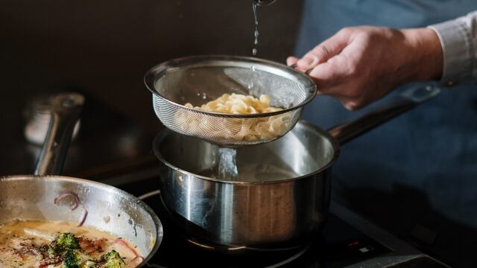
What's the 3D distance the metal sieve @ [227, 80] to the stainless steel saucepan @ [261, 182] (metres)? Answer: 0.181 m.
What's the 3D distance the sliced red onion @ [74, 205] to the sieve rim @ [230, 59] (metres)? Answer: 0.225 m.
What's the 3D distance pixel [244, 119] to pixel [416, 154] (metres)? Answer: 0.372 m.
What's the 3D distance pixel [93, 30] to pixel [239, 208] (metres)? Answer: 0.349 m.
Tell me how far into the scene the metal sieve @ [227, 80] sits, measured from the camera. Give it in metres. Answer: 1.044 m.
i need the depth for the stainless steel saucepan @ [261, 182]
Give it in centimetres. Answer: 89.6 cm.
